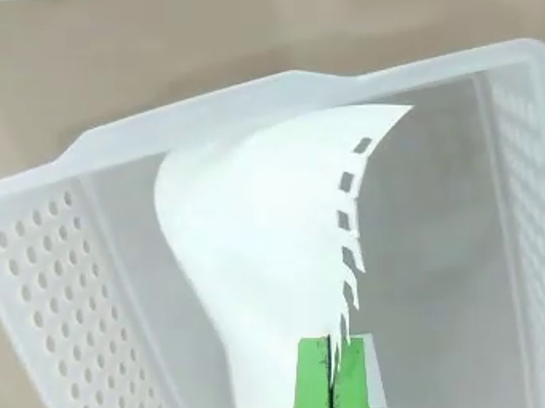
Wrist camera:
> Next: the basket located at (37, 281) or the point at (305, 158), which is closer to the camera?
The point at (305, 158).
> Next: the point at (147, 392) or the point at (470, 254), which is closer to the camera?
The point at (470, 254).
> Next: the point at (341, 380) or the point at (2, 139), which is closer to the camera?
The point at (341, 380).
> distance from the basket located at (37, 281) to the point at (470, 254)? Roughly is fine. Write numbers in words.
Eighteen centimetres.
